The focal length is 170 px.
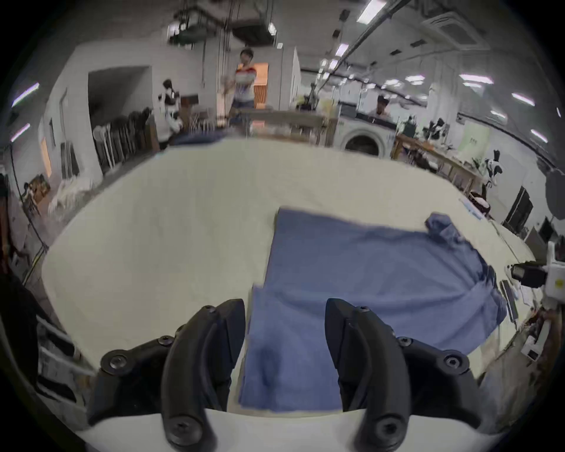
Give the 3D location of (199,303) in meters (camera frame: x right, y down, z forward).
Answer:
(-0.115, 0.107, 0.197)

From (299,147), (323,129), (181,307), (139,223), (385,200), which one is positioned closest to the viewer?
(181,307)

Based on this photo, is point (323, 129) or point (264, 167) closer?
point (264, 167)

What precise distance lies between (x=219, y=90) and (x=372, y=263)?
6.592 meters

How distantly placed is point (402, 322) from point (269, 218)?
31.6cm

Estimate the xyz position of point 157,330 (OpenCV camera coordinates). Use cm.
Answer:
(-16.8, 14.0, 15.4)

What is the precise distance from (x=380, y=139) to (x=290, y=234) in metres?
1.555

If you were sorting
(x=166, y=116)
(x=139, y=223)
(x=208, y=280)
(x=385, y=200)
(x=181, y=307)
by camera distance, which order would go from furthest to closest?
(x=166, y=116) → (x=385, y=200) → (x=139, y=223) → (x=208, y=280) → (x=181, y=307)

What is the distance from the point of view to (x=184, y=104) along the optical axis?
11.235 ft

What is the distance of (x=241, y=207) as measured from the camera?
366mm

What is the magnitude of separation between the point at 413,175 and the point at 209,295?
110.7 cm

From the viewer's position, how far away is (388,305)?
8.39 inches

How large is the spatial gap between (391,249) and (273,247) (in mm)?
251

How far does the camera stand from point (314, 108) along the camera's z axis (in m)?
2.311

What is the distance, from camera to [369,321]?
76 mm

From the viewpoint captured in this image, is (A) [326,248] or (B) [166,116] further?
(B) [166,116]

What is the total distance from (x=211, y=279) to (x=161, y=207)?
10.01 inches

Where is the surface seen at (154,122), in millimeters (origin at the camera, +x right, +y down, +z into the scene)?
(-3404, -2756, 3023)

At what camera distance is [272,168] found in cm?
55.8

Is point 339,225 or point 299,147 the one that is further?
point 299,147

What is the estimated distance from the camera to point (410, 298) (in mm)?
217

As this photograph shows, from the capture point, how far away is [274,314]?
207 mm

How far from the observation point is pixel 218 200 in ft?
1.234
